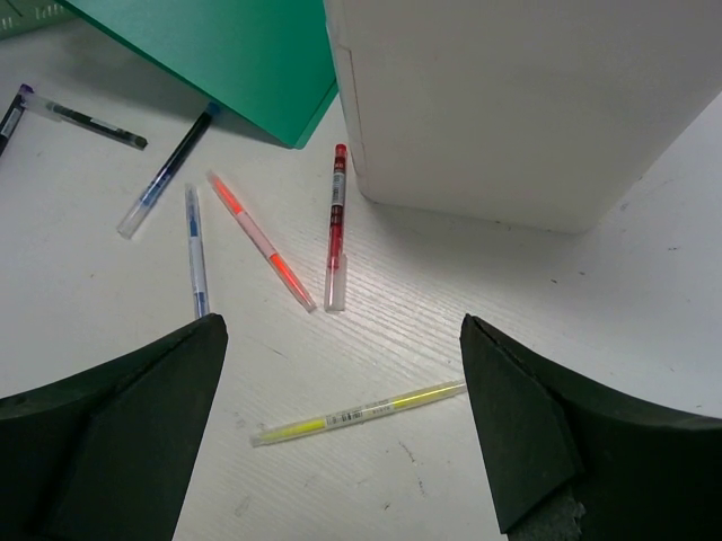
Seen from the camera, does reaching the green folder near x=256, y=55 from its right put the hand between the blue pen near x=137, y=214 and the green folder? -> No.
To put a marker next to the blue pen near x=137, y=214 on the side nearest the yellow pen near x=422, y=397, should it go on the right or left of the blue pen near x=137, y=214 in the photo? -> Right.
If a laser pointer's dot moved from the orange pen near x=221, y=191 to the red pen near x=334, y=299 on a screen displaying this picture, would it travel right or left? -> Right.
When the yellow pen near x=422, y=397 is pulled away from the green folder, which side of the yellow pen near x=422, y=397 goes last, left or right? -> Left.
